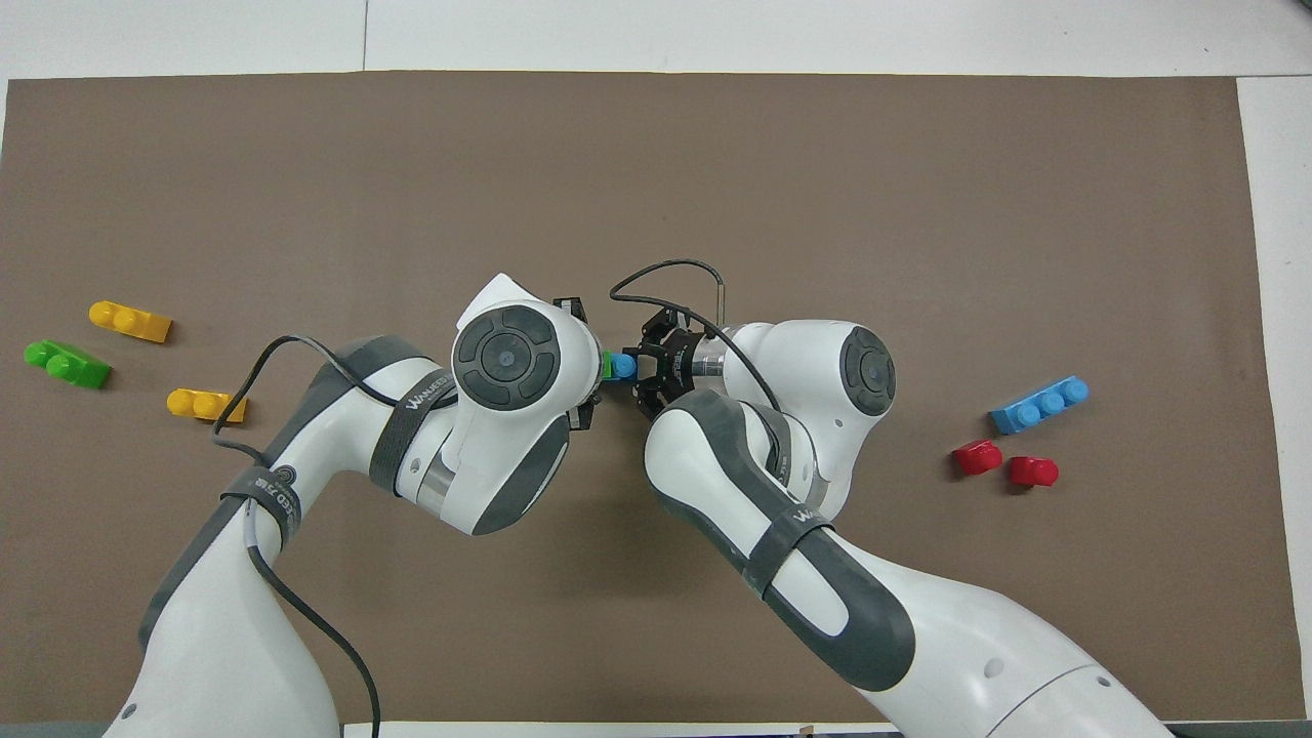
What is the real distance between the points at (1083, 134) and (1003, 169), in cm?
11.2
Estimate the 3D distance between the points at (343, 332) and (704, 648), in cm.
57.4
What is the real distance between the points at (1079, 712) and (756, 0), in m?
0.869
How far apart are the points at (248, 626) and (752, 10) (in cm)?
88.0
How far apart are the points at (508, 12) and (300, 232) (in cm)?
38.9
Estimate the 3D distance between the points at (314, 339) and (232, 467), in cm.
18.1
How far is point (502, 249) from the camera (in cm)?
87.8
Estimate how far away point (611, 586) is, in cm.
82.9
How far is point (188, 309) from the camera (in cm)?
87.1
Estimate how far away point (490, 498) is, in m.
0.487
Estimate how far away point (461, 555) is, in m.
0.837
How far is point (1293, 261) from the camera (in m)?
0.875
